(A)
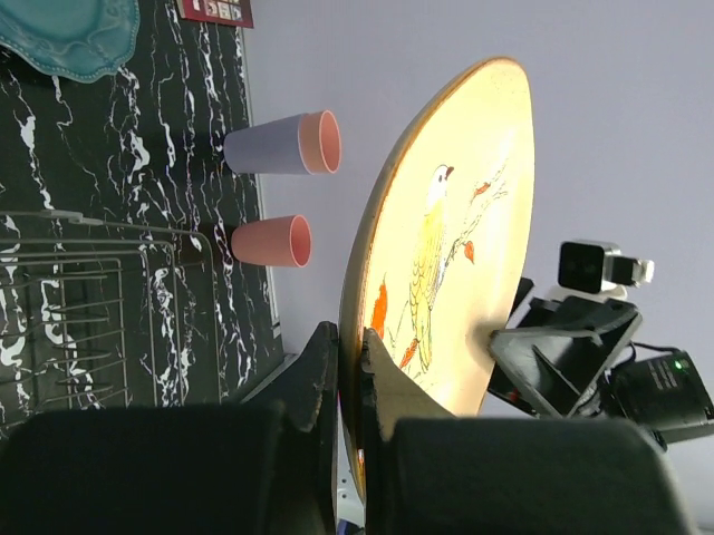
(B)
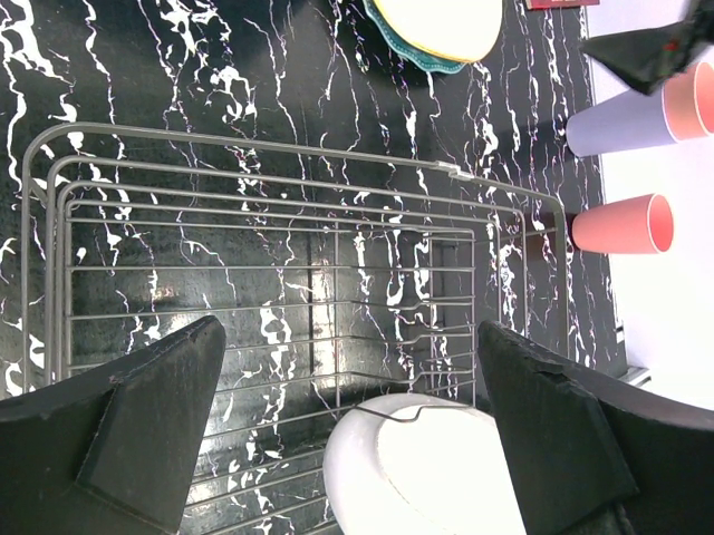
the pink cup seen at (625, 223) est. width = 71 mm
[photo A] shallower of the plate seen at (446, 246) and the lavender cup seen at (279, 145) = the plate
